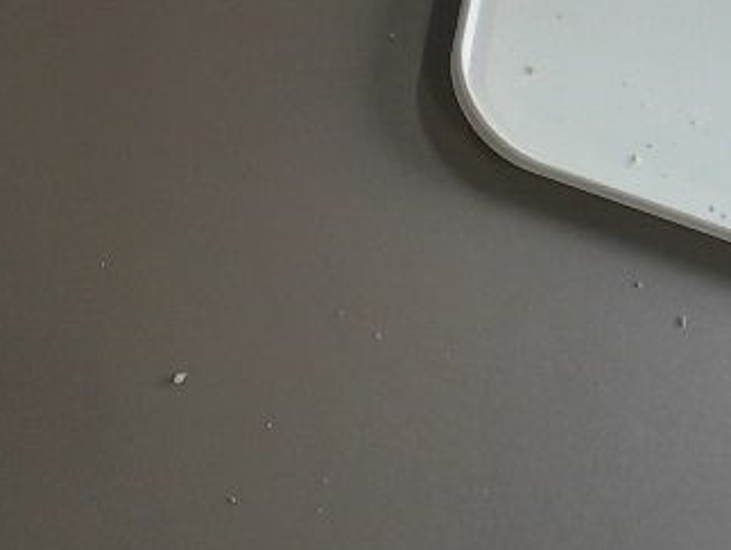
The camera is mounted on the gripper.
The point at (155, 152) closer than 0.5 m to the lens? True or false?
True

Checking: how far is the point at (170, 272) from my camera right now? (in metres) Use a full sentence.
The picture puts the point at (170, 272) at a depth of 0.295 m.

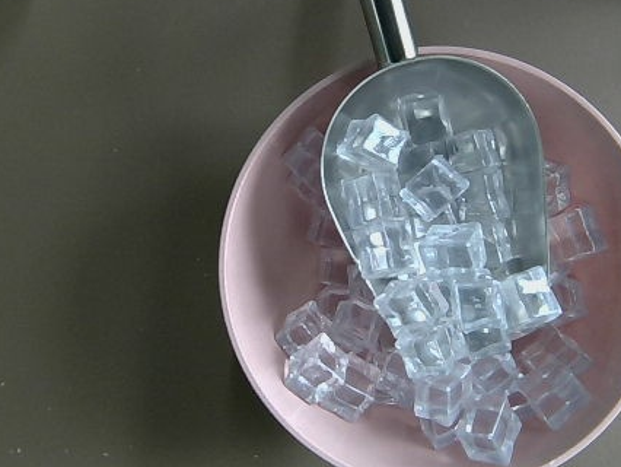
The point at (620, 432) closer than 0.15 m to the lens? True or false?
False

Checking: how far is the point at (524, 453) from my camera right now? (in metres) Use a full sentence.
The picture puts the point at (524, 453) at a depth of 0.302 m.

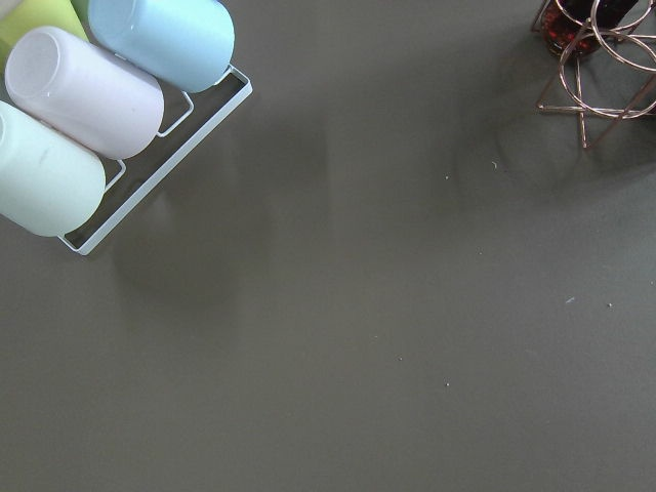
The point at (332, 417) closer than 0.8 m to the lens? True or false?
True

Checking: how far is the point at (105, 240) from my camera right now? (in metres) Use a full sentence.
The picture puts the point at (105, 240) at a depth of 0.436 m.

